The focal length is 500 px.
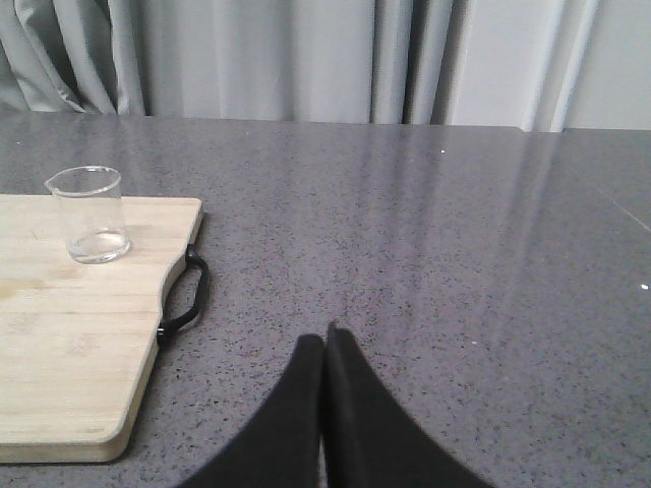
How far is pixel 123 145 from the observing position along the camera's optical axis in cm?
64.7

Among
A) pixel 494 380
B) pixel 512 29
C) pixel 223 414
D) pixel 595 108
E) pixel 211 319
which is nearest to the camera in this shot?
pixel 223 414

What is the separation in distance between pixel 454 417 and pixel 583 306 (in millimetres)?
169

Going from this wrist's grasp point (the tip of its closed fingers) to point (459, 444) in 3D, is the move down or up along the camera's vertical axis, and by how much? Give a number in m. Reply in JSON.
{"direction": "down", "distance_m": 0.086}

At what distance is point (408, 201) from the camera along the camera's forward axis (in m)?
0.546

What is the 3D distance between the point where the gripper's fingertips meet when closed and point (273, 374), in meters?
0.207

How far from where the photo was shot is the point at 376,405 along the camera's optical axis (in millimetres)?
82

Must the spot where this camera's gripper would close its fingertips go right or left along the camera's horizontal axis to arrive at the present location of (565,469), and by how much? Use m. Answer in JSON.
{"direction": "right", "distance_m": 0.126}

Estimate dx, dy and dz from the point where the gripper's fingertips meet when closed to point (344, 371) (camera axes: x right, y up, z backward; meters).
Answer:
(0.002, 0.006, 0.025)

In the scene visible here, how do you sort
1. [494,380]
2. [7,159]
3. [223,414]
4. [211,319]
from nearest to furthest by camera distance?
1. [223,414]
2. [494,380]
3. [211,319]
4. [7,159]

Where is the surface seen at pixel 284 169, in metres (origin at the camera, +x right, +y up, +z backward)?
(-0.055, 0.078, -0.609)

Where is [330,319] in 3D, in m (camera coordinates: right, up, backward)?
(0.001, -0.064, -0.364)

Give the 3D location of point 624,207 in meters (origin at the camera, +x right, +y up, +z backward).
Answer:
(0.328, 0.028, -0.558)

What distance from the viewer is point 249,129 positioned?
2.387ft

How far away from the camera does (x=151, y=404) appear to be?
0.288 metres

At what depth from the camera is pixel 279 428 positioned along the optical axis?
7.5 centimetres

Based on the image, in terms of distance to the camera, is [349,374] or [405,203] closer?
[349,374]

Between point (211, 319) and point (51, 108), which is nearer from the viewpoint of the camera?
point (211, 319)

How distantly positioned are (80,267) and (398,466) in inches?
14.45

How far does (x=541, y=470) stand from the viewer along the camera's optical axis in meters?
0.269

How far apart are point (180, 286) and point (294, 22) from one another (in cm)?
48.6

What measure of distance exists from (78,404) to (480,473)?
215 mm

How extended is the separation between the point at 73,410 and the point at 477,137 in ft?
2.099

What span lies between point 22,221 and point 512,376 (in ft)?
1.342

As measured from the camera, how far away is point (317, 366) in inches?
3.73

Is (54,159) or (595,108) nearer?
(54,159)

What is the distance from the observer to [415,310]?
0.379 m
